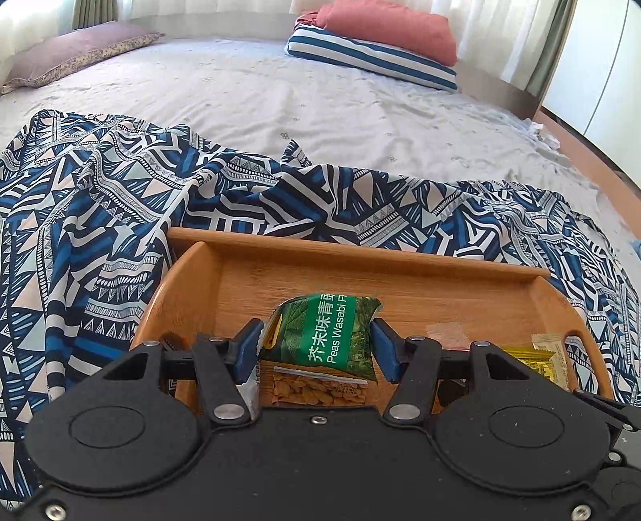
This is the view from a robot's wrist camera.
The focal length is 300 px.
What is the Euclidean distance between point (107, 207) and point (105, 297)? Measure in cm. 9.7cm
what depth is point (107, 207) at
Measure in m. 0.216m
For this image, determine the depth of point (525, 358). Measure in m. 0.177m
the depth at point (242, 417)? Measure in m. 0.057m
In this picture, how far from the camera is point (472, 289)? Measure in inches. 9.4in
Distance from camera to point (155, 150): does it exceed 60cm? no
